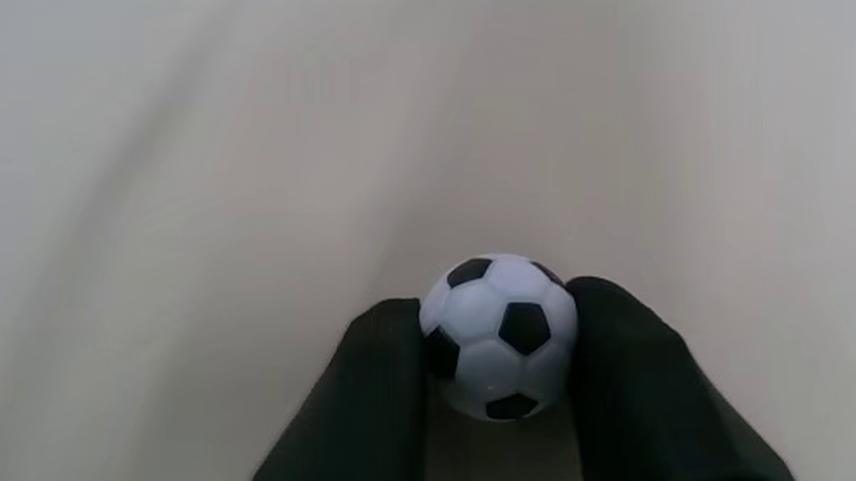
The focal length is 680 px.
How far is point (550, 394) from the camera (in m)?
0.09
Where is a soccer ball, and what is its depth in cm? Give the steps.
Pixel: (499, 315)
Endpoints: (485, 255), (519, 418)
Size in the image = sqrt((519 - 485)^2 + (418 - 255)^2) = 167 px
Physical size ≈ 2.1 cm
Depth = focal length * physical size / size in the image = 680 * 2.1 / 167 = 8.6 cm
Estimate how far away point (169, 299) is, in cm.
10.9
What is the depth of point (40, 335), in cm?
10.6
